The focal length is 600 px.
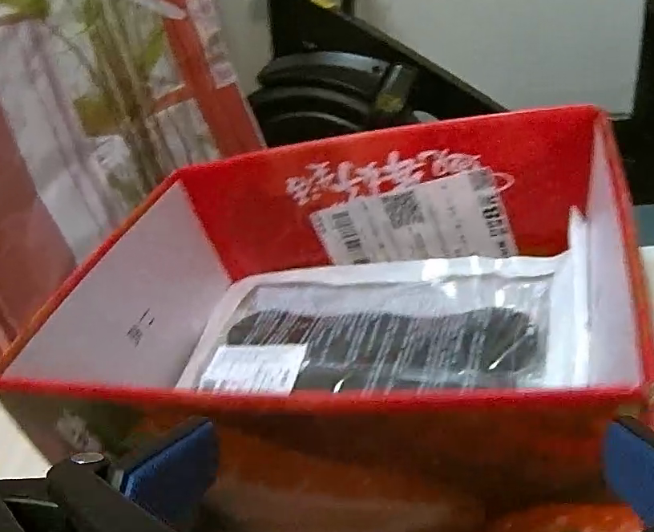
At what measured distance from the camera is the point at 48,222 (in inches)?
24.69

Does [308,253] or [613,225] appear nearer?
[613,225]

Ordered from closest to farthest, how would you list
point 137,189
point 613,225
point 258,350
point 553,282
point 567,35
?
1. point 613,225
2. point 553,282
3. point 258,350
4. point 137,189
5. point 567,35

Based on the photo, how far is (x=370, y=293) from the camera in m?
0.40

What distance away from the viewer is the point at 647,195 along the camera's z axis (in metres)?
0.82

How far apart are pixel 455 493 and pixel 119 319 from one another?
249 mm

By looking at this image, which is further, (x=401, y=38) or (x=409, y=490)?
(x=401, y=38)

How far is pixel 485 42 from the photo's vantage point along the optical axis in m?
1.06

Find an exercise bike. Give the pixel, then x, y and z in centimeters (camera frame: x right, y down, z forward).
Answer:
(360, 65), at (4.6, -31.4, 90.4)

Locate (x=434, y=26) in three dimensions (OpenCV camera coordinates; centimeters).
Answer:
(19.9, -46.9, 108.9)

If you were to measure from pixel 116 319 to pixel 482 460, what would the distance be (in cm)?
26.1

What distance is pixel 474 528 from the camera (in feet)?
0.67

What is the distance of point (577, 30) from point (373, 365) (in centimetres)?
91.1

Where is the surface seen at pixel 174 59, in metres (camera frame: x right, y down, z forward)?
(-0.217, -0.282, 0.779)

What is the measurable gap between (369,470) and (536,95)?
3.417ft

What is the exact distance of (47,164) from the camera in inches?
24.45

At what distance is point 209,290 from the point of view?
0.45 metres

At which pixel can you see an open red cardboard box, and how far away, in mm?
[408, 418], 176 mm

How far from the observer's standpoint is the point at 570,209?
349 millimetres
